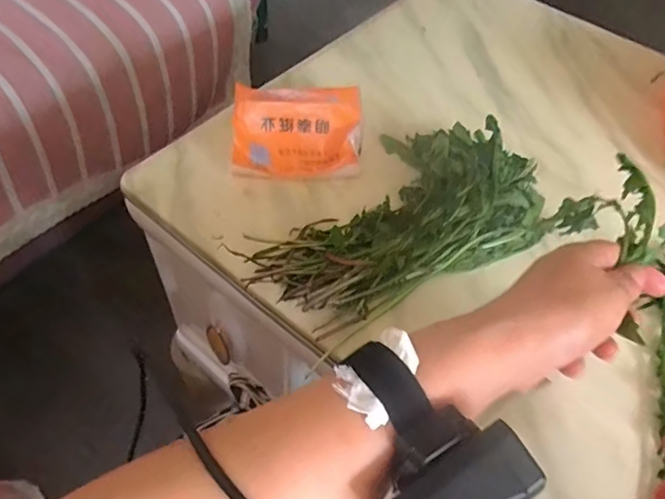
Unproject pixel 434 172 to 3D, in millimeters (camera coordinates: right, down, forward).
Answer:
(98, -75, 495)

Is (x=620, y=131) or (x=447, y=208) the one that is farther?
(x=620, y=131)

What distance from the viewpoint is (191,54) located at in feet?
3.200

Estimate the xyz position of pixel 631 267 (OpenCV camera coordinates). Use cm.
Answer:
(18.9, 1.1, 32.5)

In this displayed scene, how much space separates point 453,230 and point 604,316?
193mm

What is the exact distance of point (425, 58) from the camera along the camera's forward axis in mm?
648

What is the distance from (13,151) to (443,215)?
797 millimetres

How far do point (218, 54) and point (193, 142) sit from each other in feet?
1.862

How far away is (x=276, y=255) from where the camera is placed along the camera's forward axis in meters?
0.454

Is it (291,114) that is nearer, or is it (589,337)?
(589,337)

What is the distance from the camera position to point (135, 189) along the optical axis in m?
0.497

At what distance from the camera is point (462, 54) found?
661 mm

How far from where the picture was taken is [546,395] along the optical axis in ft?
1.305

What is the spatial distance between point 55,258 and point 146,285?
0.258 meters

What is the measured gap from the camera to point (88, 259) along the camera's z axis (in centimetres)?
107.2

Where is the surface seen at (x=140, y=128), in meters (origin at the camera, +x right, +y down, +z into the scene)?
(-0.373, -0.235, 0.999)

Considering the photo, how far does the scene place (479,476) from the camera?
220mm

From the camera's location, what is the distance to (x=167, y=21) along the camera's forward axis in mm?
915

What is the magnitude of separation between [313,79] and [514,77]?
0.824 ft

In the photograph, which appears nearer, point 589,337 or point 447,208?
point 589,337

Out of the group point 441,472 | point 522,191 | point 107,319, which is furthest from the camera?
point 107,319

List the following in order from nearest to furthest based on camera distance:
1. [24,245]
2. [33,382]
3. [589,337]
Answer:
[589,337] → [24,245] → [33,382]

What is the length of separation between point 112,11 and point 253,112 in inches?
20.87
